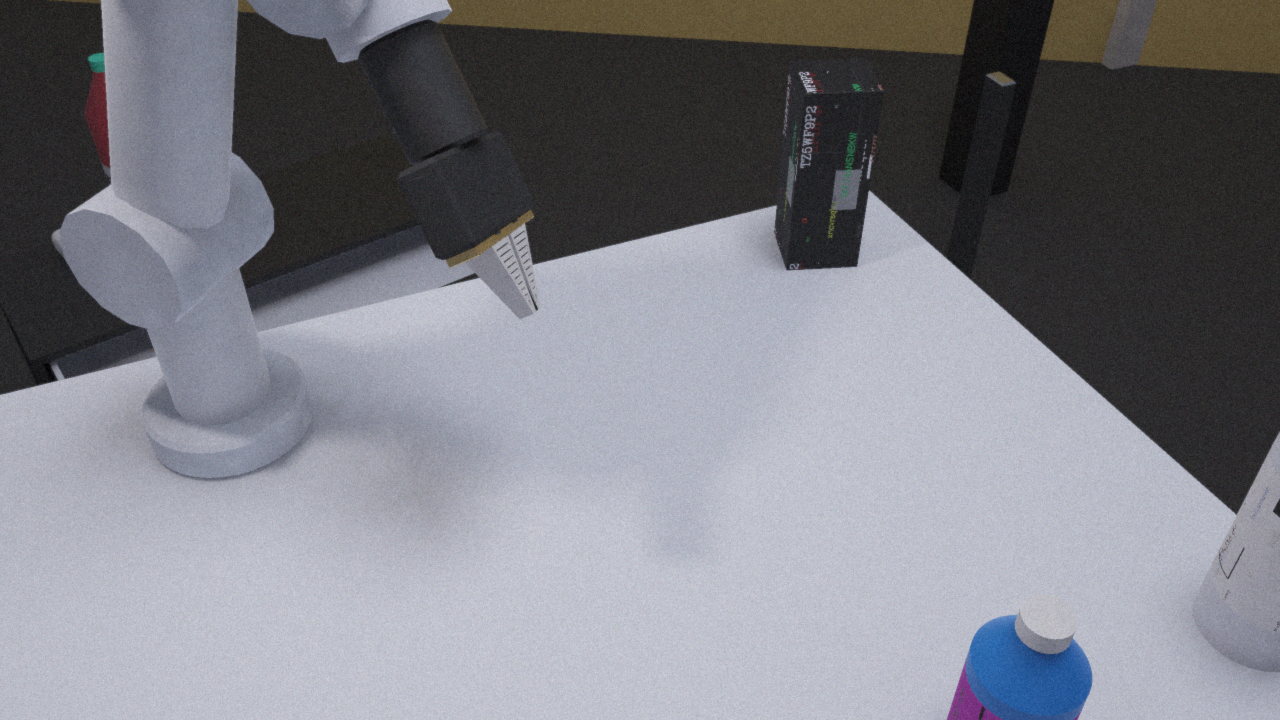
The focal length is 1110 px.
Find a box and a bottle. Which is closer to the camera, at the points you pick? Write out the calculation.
Box: pixel (826, 162), depth ≈ 101.3 cm
Bottle: pixel (1025, 666), depth ≈ 60.2 cm
Compare the depths: 60.2 < 101.3
Answer: bottle
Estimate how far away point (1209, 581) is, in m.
0.750
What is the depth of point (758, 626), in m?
0.765
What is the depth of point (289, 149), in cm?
295.3
